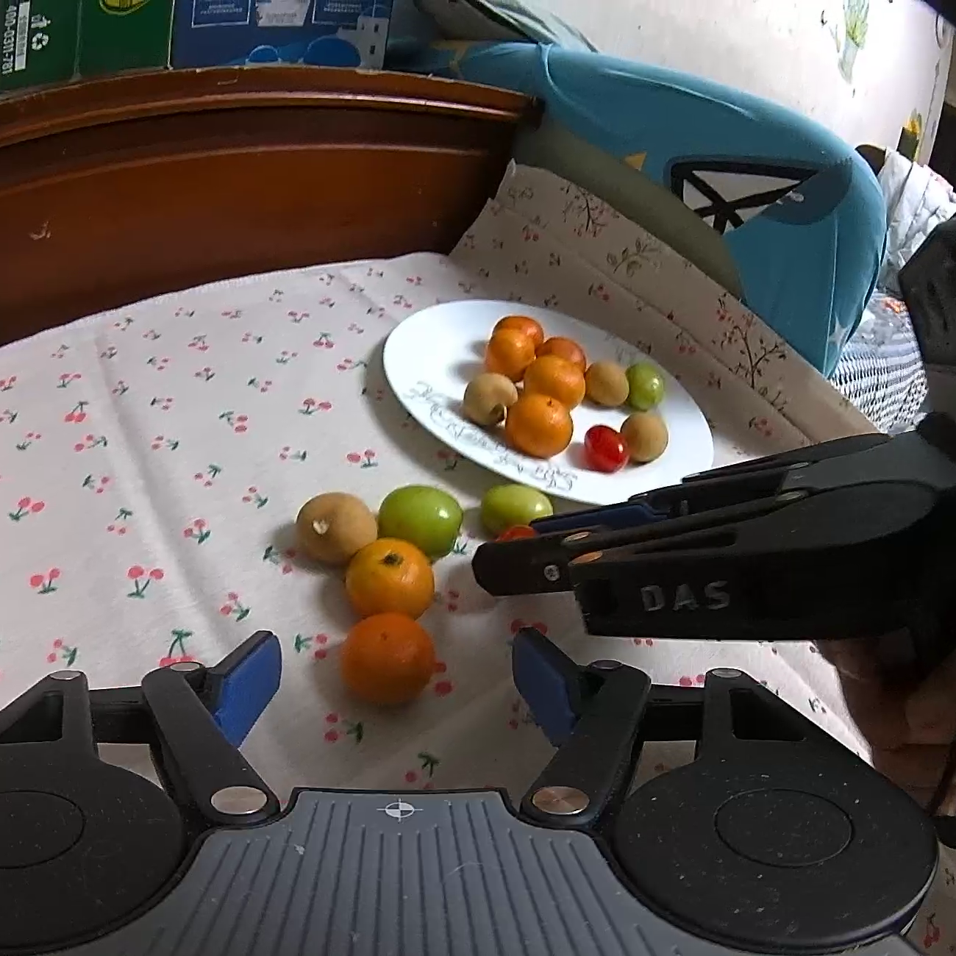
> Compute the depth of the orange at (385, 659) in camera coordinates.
16.5 centimeters
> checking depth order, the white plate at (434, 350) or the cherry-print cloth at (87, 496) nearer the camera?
the cherry-print cloth
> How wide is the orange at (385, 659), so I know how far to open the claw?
2.9 centimeters
